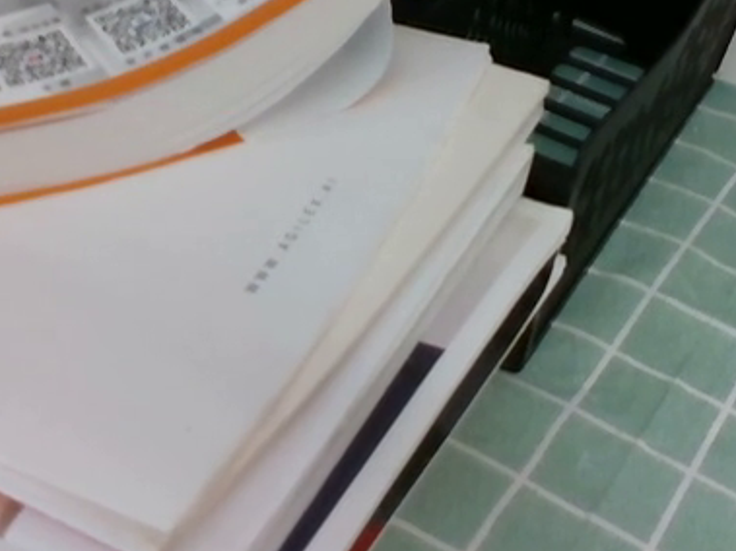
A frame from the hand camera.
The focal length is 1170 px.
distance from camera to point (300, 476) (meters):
0.259
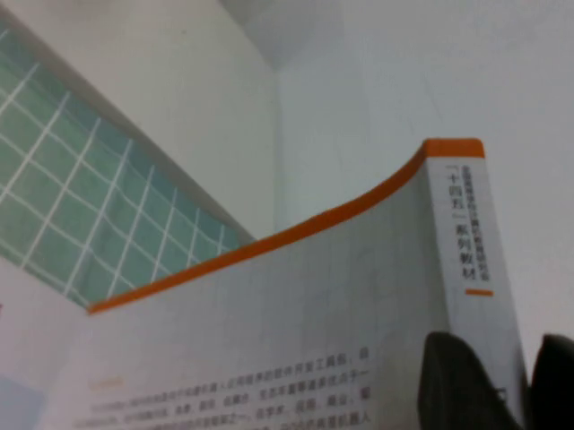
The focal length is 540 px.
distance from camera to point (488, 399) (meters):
0.084
